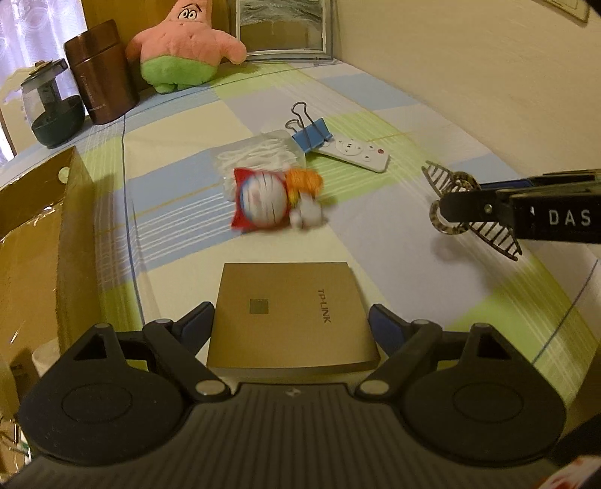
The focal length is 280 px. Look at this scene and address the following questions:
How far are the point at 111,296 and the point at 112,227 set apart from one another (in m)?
0.09

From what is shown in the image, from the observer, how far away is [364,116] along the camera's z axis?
359 mm

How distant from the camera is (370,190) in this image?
0.866 ft

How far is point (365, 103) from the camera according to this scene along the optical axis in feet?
1.27

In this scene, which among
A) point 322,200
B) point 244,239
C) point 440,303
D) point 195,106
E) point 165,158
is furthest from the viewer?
point 195,106

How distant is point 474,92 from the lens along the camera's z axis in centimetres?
30.0

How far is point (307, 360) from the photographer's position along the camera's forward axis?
12.6 cm

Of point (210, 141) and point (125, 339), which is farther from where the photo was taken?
point (210, 141)

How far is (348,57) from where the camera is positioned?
1.668 feet

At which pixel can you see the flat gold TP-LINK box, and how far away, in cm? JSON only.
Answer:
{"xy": [290, 316], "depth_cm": 14.9}

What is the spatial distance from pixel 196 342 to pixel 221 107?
1.242 feet

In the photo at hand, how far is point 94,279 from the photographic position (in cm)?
20.8

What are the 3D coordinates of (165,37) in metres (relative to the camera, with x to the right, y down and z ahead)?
(-0.223, -0.353, 0.359)

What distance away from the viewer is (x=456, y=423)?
4.2cm

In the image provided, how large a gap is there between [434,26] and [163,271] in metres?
0.48

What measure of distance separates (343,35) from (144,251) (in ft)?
1.87

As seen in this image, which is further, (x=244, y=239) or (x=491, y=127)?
(x=491, y=127)

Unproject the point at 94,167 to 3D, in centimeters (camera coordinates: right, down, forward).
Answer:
(-28.7, -10.3, 32.3)
